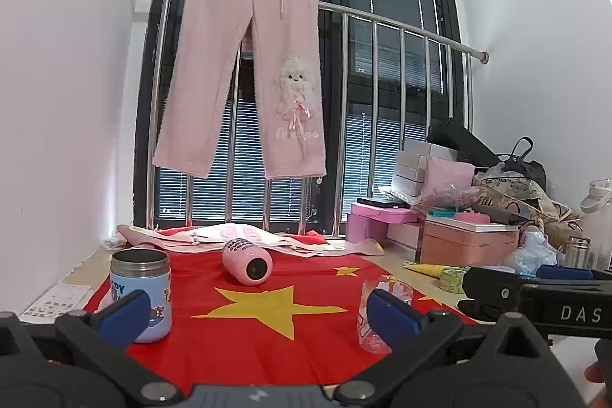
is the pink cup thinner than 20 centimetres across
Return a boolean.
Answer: true
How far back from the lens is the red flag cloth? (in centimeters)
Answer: 45.5
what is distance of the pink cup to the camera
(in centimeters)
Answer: 67.1
